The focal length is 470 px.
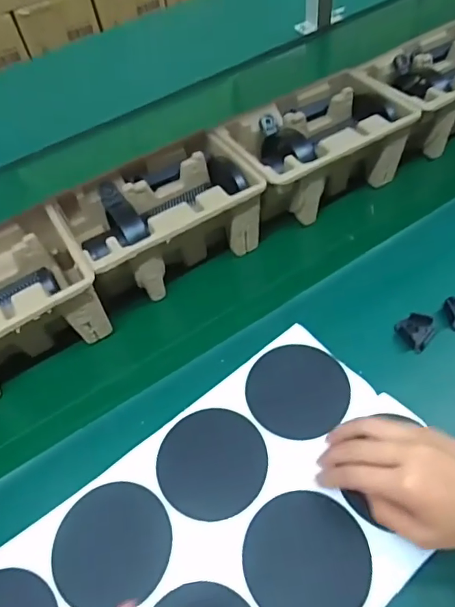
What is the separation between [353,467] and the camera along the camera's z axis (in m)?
0.347

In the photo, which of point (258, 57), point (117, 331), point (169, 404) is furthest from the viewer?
point (258, 57)

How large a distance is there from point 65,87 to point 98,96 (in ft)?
0.227

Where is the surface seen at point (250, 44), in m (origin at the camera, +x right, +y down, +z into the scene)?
(0.049, -0.550, 0.998)

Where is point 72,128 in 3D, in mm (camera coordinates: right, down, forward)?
(-338, -383, 1031)

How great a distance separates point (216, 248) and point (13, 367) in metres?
0.285

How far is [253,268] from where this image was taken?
0.642m

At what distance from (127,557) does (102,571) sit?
21 millimetres

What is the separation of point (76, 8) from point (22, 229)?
145.8cm

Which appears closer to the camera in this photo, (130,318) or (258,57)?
(130,318)

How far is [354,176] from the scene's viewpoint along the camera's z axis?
2.190ft

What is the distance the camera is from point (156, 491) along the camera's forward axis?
1.306 ft

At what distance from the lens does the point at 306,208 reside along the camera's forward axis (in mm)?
611

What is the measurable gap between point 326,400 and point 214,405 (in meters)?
0.102

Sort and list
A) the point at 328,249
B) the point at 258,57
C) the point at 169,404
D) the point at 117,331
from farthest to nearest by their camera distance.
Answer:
the point at 258,57 > the point at 328,249 > the point at 117,331 > the point at 169,404

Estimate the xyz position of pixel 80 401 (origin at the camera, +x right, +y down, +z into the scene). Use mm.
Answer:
(-163, 109, 528)

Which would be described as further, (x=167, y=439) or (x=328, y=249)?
(x=328, y=249)

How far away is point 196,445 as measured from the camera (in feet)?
1.382

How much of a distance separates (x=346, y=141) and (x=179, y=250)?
0.780 ft

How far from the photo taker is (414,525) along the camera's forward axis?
0.332 metres

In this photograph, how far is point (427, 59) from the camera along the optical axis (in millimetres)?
669

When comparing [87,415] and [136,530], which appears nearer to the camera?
[136,530]

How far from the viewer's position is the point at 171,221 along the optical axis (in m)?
0.514
